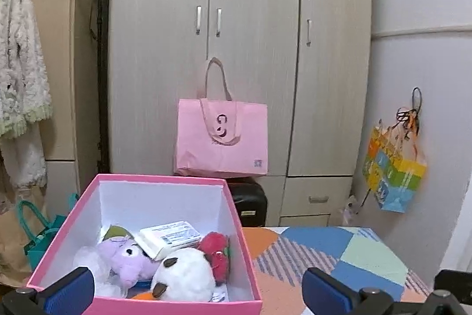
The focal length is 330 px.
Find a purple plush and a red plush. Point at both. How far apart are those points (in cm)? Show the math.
Purple plush: at (127, 261), depth ≈ 38.4 cm
Red plush: at (217, 250), depth ≈ 41.9 cm
Difference in the image plane ≈ 11.0 cm
Depth difference = 41.9 − 38.4 = 3.5 cm
Total distance = √(difference in the image plane² + depth difference²) = √(11.0² + 3.5²) = 11.5 cm
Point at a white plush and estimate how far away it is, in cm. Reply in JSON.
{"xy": [186, 277], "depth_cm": 35.3}
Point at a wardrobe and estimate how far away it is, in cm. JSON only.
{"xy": [235, 32], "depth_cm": 108.1}
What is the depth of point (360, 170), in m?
1.322
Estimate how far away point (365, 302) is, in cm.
8.2
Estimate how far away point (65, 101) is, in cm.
120.8
